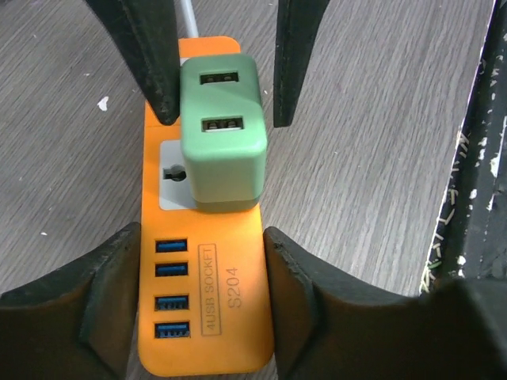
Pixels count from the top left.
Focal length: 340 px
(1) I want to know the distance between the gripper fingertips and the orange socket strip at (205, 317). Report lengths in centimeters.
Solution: Roughly 4.4 cm.
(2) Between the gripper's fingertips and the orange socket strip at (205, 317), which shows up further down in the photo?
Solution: The orange socket strip at (205, 317).
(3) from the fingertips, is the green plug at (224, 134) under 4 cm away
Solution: Nope
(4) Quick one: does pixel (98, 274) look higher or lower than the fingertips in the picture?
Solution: Lower.
